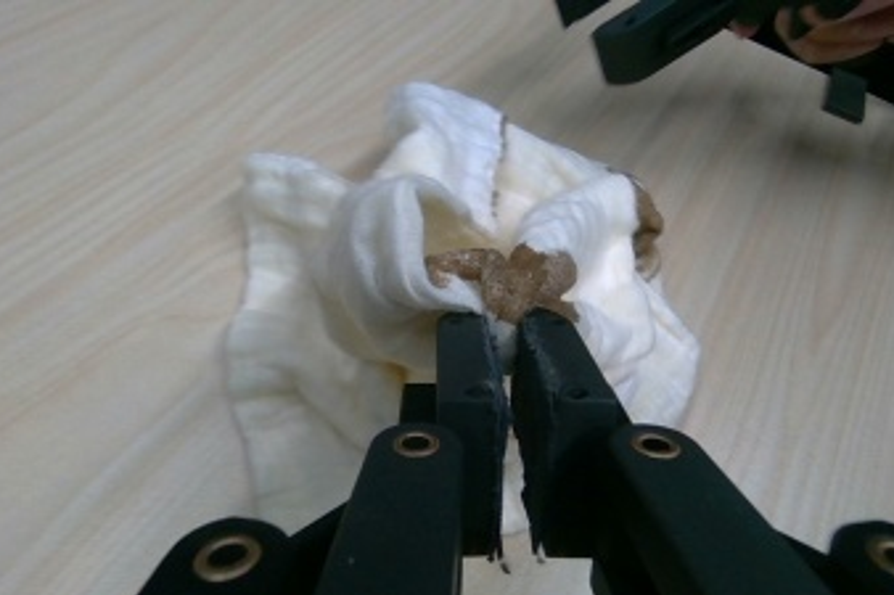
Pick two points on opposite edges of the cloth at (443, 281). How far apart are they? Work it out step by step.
Physical size ≈ 14.0 cm
Edge pixels: (229, 341), (660, 221)
Apparent size = √((660 − 229)² + (341 − 221)²) = 447 px
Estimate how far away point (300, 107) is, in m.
0.242
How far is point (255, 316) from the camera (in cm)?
18.1
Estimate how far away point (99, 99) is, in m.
0.226
